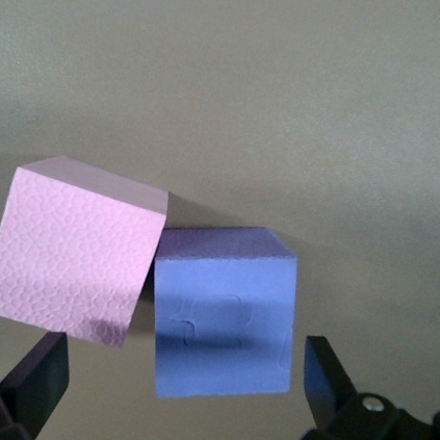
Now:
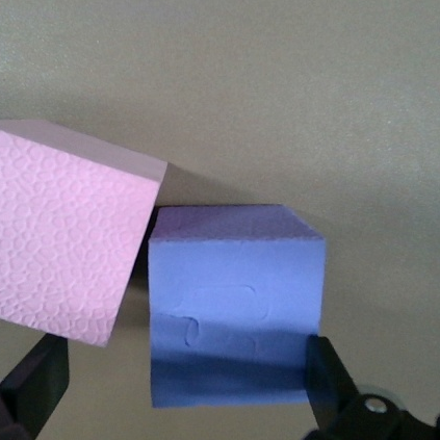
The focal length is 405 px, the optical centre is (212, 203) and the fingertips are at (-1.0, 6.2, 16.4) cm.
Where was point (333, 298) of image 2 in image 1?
[310, 306]
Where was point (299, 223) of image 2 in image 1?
[277, 244]
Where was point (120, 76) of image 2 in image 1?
[128, 117]
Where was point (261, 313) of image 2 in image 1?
[245, 318]
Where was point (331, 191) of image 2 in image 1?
[306, 216]
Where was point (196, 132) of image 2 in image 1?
[192, 166]
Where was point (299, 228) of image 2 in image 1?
[276, 248]
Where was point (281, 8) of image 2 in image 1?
[264, 64]
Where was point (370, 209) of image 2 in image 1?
[340, 231]
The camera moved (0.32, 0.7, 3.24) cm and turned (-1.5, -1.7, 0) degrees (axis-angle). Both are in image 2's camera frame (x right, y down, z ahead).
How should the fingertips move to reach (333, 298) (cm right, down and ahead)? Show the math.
Same point in image 1: (310, 306)
Lens distortion: small
Without the rotation = (310, 306) rotated by (1.5, 1.7, 0) degrees = (322, 296)
Parallax in x = 322 - 333 = -11 px
Pixels from centre = 322 - 212 = 110 px
Depth = (focal length · move right - pixels from centre · move ahead) / parallax = (405 · 0.32 - 110 · 3.24) / (-11) = (129.6 - 356.4) / (-11) = -226.8 / (-11) = 20.6 cm
Right of the camera = (x - centre x) · depth / focal length = (333 - 212) · 20.6 / 405 = 6.2 cm
Down from the camera = (y - centre y) · depth / focal length = (298 - 203) · 20.6 / 405 = 4.8 cm
From the fingertips = (right, down, depth) - fingertips = (6.2, 4.8, 20.6) - (-1.0, 6.2, 16.4) = (7.2, -1.4, 4.2) cm
If I closed now, would that point be between the fingertips? no
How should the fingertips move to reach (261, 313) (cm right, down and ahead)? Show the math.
Same point in image 1: (245, 318)
Lens distortion: small
Without the rotation = (245, 318) rotated by (1.5, 1.7, 0) degrees = (257, 307)
Parallax in y = 307 - 313 = -6 px, too small to triangulate
Depth by eye ≈ 13.9 cm
Right of the camera = (x - centre x) · depth / focal length = (261 - 212) · 13.9 / 405 = 1.7 cm
Down from the camera = (y - centre y) · depth / focal length = (313 - 203) · 13.9 / 405 = 3.8 cm
From the fingertips = (right, down, depth) - fingertips = (1.7, 3.8, 13.9) - (-1.0, 6.2, 16.4) = (2.7, -2.4, -2.5) cm
If I closed now, would that point be between the fingertips? no
